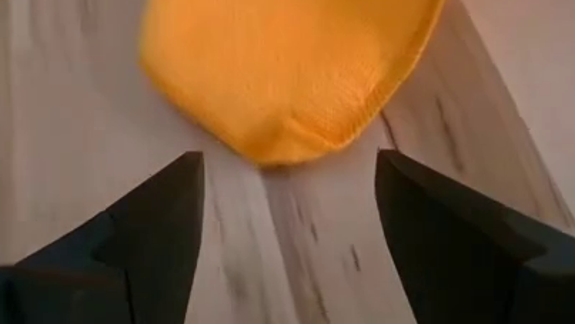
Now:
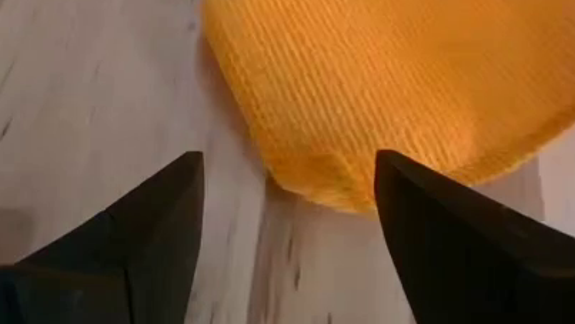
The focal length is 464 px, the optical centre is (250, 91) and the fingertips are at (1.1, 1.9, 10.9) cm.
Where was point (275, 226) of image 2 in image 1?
[281, 199]
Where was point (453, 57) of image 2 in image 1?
out of view
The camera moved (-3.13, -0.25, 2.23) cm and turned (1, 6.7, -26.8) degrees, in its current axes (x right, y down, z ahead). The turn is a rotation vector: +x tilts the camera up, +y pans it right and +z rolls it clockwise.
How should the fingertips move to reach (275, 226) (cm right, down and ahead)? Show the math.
In image 1: (281, 199)
Lens distortion: small
Corrected for the turn = (281, 199) rotated by (-1, -6.7, 26.8) degrees = (174, 198)
Parallax in x = 174 - 275 = -101 px
Pixels from centre = 174 - 250 = -76 px
Depth = (focal length · move right - pixels from centre · move ahead) / parallax = (464 · (-3.13) - (-76) · 2.23) / (-101) = (-1452.32 - (-169.48)) / (-101) = -1282.84 / (-101) = 12.7 cm
Right of the camera = (x - centre x) · depth / focal length = (275 - 250) · 12.7 / 464 = 0.7 cm
Down from the camera = (y - centre y) · depth / focal length = (226 - 91) · 12.7 / 464 = 3.7 cm
Offset = (right, down, depth) - fingertips = (0.7, 3.7, 12.7) - (1.1, 1.9, 10.9) = (-0.4, 1.8, 1.8) cm
Would the fingertips close on that exact spot? no
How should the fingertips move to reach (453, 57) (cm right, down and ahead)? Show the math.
In image 1: out of view, so can't triangulate
Depth by eye ≈ 13.9 cm
Right of the camera = (x - centre x) · depth / focal length = (453 - 250) · 13.9 / 464 = 6.1 cm
Down from the camera = (y - centre y) · depth / focal length = (57 - 91) · 13.9 / 464 = -1.0 cm
Offset = (right, down, depth) - fingertips = (6.1, -1.0, 13.9) - (1.1, 1.9, 10.9) = (5.0, -2.9, 3.0) cm
Would the fingertips close on that exact spot? no
